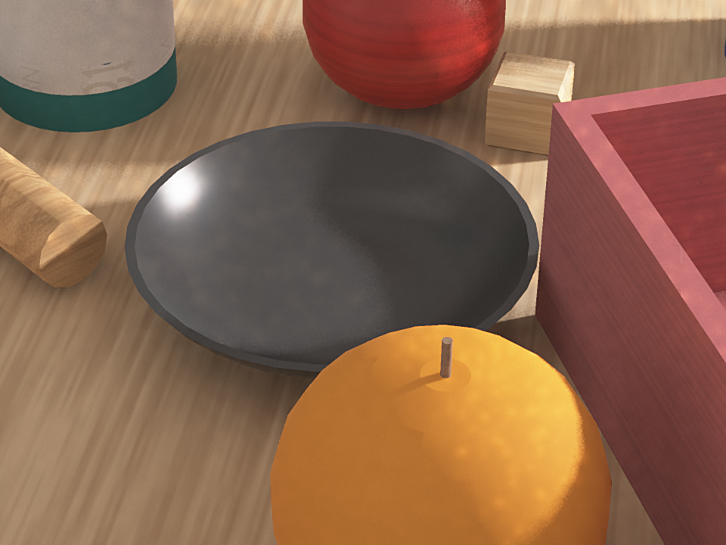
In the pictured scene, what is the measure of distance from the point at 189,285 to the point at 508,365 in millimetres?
153

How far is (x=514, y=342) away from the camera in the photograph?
54.9cm

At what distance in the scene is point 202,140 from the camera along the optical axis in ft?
2.070

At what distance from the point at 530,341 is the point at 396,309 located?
0.041 metres

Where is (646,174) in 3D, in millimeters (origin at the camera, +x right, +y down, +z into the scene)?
(80, -28, 528)

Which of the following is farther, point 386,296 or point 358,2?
point 358,2

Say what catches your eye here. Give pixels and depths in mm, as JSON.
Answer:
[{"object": "block", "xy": [525, 101], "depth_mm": 613}]

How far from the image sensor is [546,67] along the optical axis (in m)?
0.623

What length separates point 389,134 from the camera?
595 millimetres

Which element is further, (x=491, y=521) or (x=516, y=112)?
(x=516, y=112)

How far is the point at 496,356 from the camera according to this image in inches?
17.00

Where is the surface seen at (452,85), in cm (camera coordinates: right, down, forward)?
(3.0, -6.2, 62.4)

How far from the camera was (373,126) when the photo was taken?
1.959 ft

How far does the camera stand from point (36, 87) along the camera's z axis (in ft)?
2.051

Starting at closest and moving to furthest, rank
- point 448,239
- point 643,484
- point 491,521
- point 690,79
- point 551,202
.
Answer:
1. point 491,521
2. point 643,484
3. point 551,202
4. point 448,239
5. point 690,79

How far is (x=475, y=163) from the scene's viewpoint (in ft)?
1.908

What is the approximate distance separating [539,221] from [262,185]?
8.9cm

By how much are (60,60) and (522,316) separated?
179 millimetres
